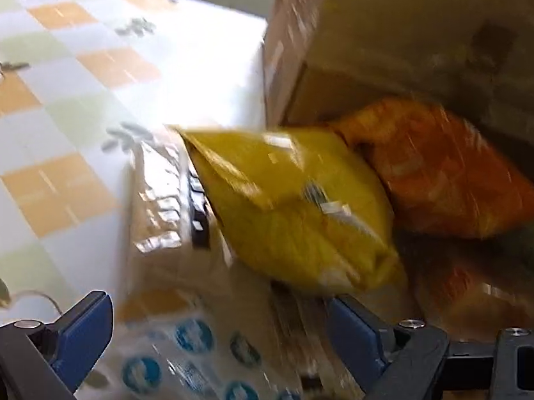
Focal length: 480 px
The distance from the camera to the yellow bag at pixel (304, 213) is 0.19 m.
The orange bag at pixel (450, 184) lies at a distance from the yellow bag at pixel (304, 213) of about 0.07 m.
The yellow bag at pixel (304, 213) is approximately 0.08 m in width.
The orange bag at pixel (450, 184) has a depth from the camera of 0.20 m.
